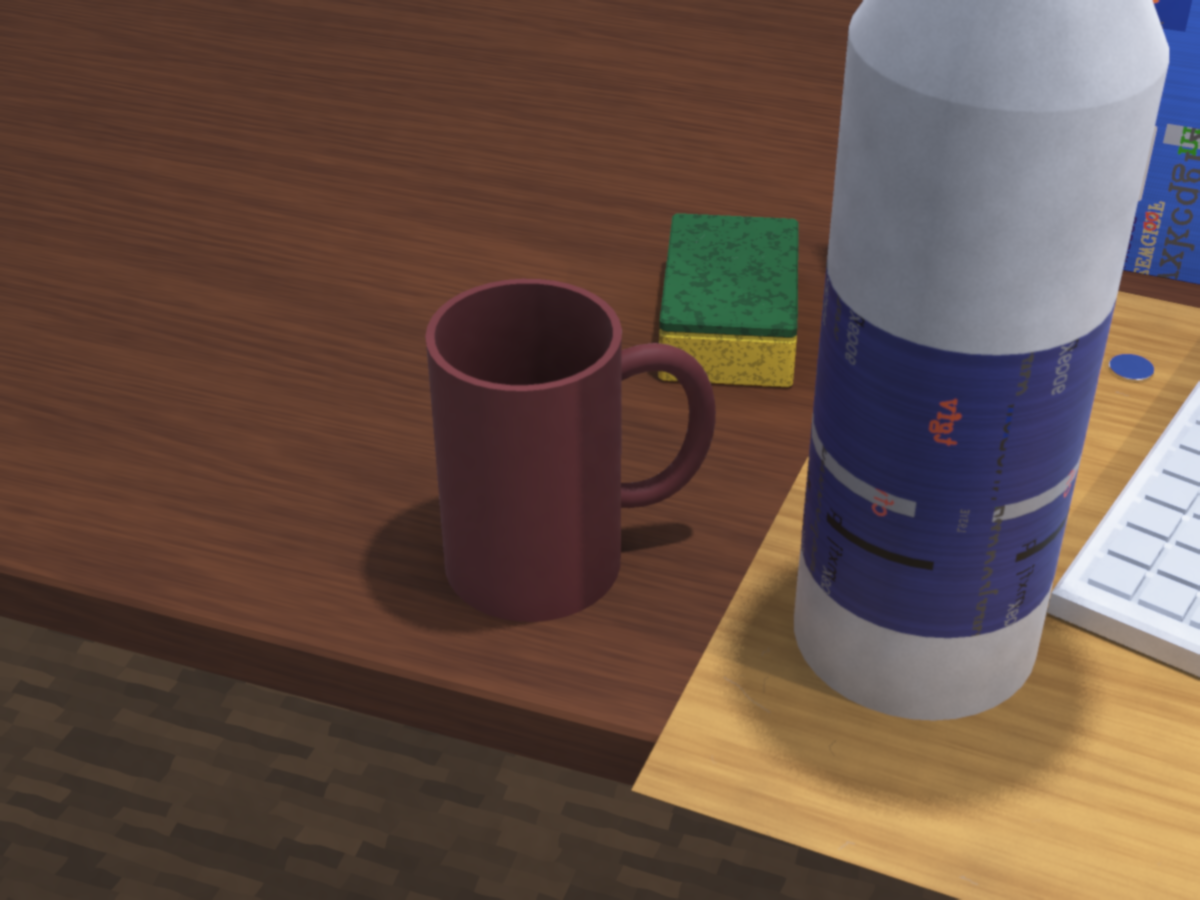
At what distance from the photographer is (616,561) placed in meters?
0.636

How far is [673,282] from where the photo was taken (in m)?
0.741

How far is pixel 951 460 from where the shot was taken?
51.3 cm

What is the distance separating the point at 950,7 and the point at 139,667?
1.560 meters

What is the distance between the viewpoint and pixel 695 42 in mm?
1003

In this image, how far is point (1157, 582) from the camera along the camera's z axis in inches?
24.16

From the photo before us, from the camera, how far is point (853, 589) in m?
0.563

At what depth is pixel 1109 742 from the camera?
0.577m

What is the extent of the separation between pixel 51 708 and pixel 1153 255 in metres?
1.356

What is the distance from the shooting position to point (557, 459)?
57.8 centimetres

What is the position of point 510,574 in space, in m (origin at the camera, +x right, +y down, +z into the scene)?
(-0.032, 0.045, 0.610)

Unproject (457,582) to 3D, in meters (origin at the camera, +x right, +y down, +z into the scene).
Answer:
(-0.053, 0.049, 0.631)

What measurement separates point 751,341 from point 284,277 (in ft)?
0.769

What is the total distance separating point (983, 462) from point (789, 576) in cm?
14.3

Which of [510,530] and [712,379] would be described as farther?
[712,379]

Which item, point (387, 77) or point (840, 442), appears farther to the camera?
point (387, 77)

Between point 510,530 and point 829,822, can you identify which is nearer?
point 829,822

